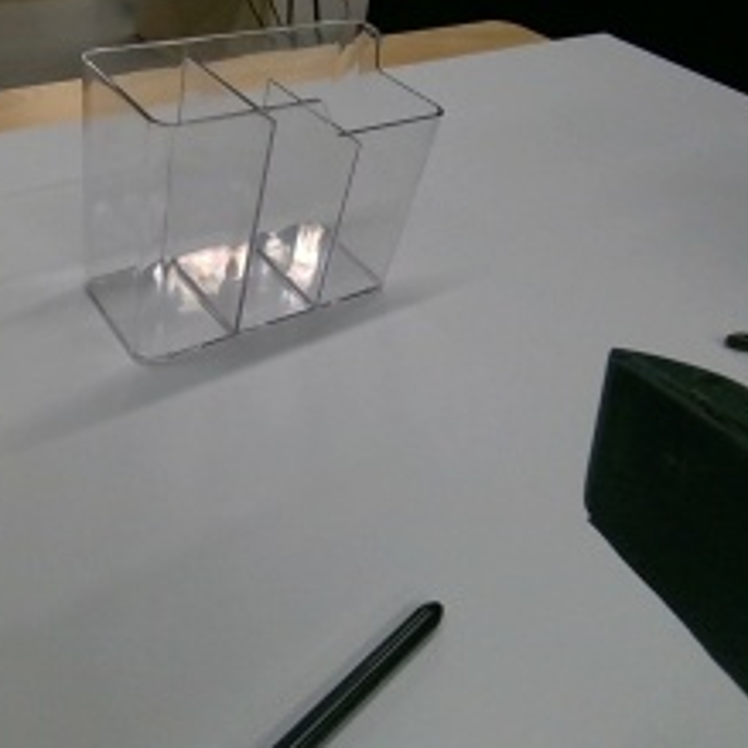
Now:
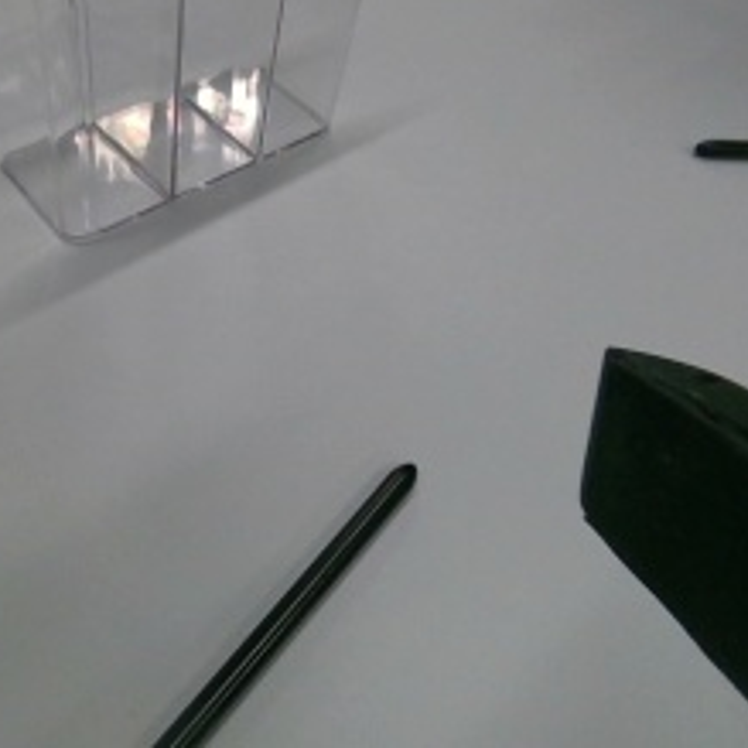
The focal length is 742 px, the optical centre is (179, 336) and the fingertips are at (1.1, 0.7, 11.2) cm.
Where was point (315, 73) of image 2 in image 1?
[375, 237]
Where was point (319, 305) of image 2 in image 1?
[361, 444]
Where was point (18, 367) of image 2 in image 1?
[80, 469]
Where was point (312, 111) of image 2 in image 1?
[368, 269]
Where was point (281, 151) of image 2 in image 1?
[337, 302]
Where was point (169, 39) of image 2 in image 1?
[250, 198]
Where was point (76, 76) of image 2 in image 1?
[165, 220]
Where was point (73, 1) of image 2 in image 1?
[173, 160]
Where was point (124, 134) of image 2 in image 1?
[198, 272]
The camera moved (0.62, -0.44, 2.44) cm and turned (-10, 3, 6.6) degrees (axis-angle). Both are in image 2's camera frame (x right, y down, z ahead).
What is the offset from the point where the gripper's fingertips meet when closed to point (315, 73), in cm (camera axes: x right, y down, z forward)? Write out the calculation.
Same point in image 1: (375, 237)
Lens distortion: small
Corrected for the turn = (375, 237) rotated by (10, -3, -6.6) degrees = (321, 82)
Disparity in y = 82 - 73 = 9 px, too small to triangulate
Estimated depth ~ 27.4 cm
Right of the camera = (x - centre x) * depth / focal length = (315 - 179) * 27.4 / 742 = 5.0 cm
Down from the camera = (y - centre y) * depth / focal length = (73 - 336) * 27.4 / 742 = -9.7 cm
From the fingertips = (right, down, depth) - fingertips = (5.0, -9.7, 27.4) - (1.1, 0.7, 11.2) = (3.9, -10.4, 16.2) cm
Is that point where the fingertips would close? no
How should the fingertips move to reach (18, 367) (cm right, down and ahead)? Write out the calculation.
Same point in image 1: (80, 469)
Lens distortion: small
Corrected for the turn = (80, 469) rotated by (10, -3, -6.6) degrees = (51, 351)
Disparity in x = 51 - 18 = 33 px
Pixels from centre = 51 - 179 = -128 px
Depth = (focal length * move right - pixels from centre * move ahead) / disparity = (742 * 0.62 - (-128) * 2.44) / 33 = (460.04 - (-312.32)) / 33 = 772.36 / 33 = 23.4 cm
Right of the camera = (x - centre x) * depth / focal length = (18 - 179) * 23.4 / 742 = -5.1 cm
Down from the camera = (y - centre y) * depth / focal length = (367 - 336) * 23.4 / 742 = 1.0 cm
From the fingertips = (right, down, depth) - fingertips = (-5.1, 1.0, 23.4) - (1.1, 0.7, 11.2) = (-6.2, 0.3, 12.2) cm
Is that point where the fingertips would close? no
